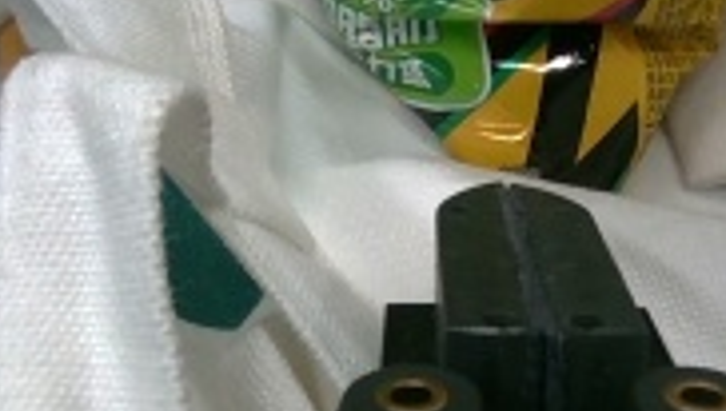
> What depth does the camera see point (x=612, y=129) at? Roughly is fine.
approximately 6 inches
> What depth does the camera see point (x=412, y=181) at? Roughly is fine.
approximately 6 inches
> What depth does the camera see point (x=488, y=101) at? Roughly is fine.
approximately 5 inches
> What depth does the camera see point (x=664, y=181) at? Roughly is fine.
approximately 6 inches
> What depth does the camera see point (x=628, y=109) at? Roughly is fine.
approximately 6 inches
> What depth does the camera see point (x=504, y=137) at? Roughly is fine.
approximately 6 inches
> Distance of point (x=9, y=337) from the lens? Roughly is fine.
approximately 3 inches
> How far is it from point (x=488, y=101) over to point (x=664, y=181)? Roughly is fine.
approximately 2 inches
